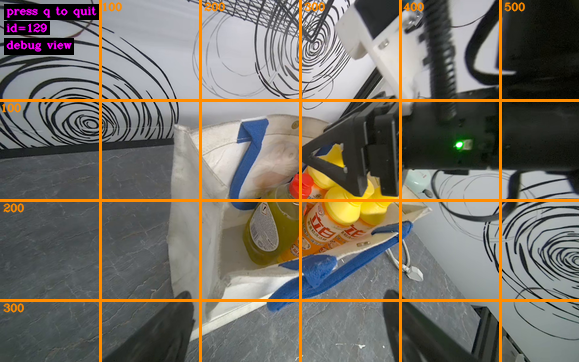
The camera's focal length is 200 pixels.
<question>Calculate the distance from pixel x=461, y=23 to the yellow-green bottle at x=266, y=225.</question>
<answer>approximately 70.8 centimeters</answer>
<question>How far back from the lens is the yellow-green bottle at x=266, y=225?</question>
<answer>approximately 32.3 centimeters</answer>
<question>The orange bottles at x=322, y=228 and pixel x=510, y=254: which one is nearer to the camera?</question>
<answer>the orange bottles at x=322, y=228</answer>
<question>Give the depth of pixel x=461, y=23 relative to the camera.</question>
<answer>approximately 53.5 centimeters</answer>
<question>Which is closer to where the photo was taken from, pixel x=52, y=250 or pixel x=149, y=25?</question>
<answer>pixel x=52, y=250</answer>
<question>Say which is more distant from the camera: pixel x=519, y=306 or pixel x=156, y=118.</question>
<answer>pixel x=519, y=306</answer>
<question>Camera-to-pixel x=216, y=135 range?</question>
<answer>approximately 20.6 centimeters</answer>
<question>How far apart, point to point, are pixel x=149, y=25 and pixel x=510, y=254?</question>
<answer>approximately 94.1 centimeters</answer>
